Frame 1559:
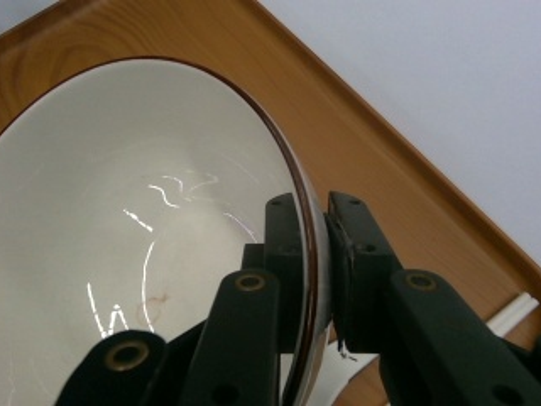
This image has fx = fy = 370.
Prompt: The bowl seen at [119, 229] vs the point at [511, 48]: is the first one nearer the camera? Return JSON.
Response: {"answer": true}

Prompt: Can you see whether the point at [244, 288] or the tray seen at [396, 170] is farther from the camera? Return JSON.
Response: {"answer": "tray seen at [396, 170]"}

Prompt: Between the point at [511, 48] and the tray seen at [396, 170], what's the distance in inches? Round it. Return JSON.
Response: {"answer_in": 5}

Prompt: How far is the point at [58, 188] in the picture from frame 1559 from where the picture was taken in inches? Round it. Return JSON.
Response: {"answer_in": 6}

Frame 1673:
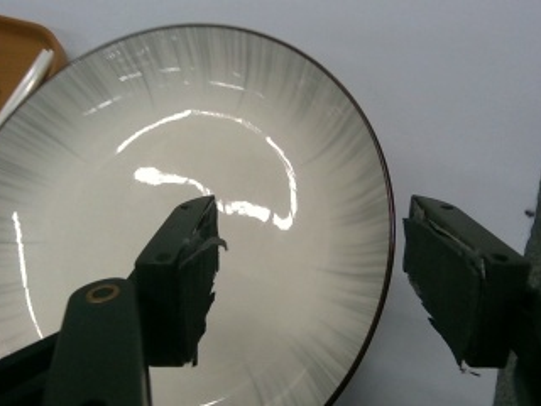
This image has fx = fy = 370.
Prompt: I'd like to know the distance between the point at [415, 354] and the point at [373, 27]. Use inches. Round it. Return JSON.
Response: {"answer_in": 6}

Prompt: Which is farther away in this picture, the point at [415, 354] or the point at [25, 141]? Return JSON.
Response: {"answer": "point at [25, 141]"}

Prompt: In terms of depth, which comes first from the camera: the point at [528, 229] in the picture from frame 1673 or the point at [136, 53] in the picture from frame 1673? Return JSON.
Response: {"answer": "point at [528, 229] in the picture from frame 1673"}

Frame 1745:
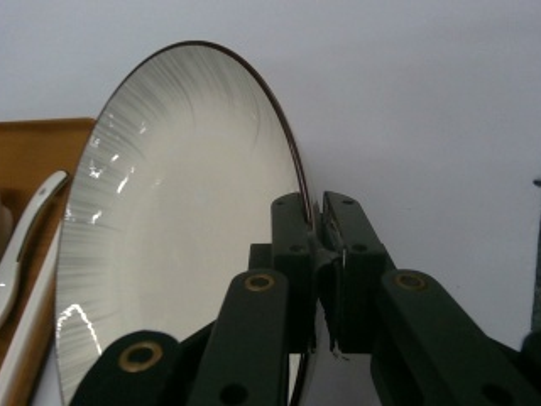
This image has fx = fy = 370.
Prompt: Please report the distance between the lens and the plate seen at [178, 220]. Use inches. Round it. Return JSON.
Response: {"answer_in": 8}

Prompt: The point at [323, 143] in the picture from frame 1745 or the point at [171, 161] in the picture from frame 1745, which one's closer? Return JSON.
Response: {"answer": "point at [323, 143] in the picture from frame 1745"}

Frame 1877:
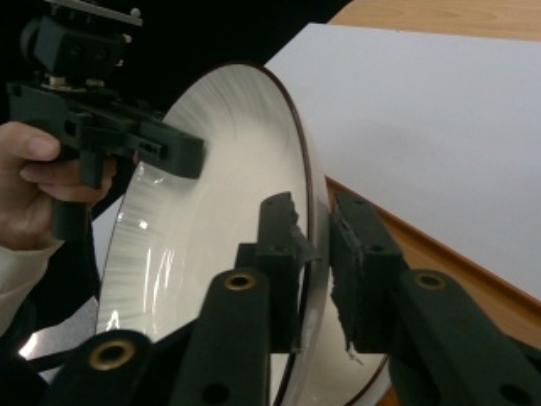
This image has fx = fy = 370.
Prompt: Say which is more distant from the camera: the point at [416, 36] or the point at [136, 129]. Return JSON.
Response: {"answer": "point at [416, 36]"}

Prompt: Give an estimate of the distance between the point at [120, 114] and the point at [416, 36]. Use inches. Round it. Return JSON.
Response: {"answer_in": 14}

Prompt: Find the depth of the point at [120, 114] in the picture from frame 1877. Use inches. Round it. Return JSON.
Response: {"answer_in": 9}

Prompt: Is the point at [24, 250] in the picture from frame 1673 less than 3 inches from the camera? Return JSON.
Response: {"answer": false}

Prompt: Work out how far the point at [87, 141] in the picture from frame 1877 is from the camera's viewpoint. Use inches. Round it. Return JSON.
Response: {"answer_in": 8}

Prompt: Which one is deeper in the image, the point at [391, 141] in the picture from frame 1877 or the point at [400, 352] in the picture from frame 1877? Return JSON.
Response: {"answer": "point at [391, 141] in the picture from frame 1877"}

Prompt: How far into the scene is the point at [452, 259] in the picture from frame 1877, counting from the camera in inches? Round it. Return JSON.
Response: {"answer_in": 10}

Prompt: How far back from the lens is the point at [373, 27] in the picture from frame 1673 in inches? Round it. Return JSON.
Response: {"answer_in": 7}

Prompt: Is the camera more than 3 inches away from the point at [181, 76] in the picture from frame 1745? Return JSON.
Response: {"answer": true}

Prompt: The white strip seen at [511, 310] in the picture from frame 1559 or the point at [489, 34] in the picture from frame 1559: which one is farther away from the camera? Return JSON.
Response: {"answer": "point at [489, 34] in the picture from frame 1559"}

